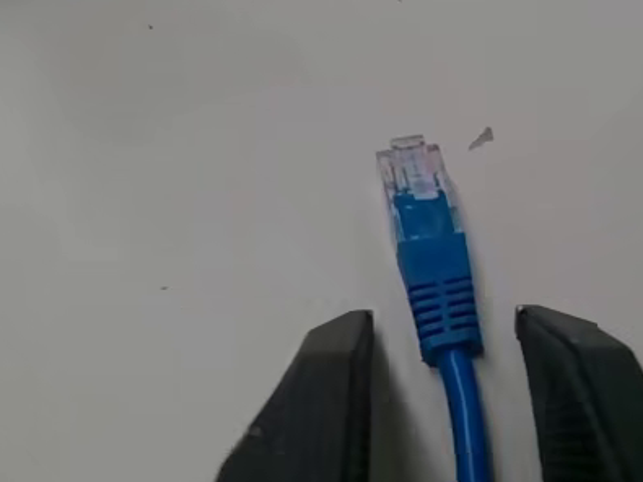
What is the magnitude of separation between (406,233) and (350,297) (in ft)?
0.060

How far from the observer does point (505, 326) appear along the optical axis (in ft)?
0.357

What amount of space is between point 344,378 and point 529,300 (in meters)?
0.050

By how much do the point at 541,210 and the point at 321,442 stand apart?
75 millimetres

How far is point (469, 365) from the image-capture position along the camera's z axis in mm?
98

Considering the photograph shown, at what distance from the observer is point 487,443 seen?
0.096 m

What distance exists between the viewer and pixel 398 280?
118mm

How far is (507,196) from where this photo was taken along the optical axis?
125 millimetres

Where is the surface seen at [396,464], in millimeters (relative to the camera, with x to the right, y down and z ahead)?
(12, 34, 97)

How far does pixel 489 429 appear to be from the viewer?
9.8 centimetres

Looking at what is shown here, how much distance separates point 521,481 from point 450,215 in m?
0.044

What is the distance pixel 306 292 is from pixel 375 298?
0.013m

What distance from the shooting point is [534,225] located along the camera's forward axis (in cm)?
12.1

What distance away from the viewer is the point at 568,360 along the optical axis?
7.3 cm

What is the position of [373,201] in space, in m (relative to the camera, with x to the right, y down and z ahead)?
(0.011, -0.008, 0.128)

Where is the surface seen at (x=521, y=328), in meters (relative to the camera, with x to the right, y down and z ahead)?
(0.030, 0.013, 0.093)

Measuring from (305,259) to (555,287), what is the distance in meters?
0.046

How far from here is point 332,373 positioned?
7.7 cm
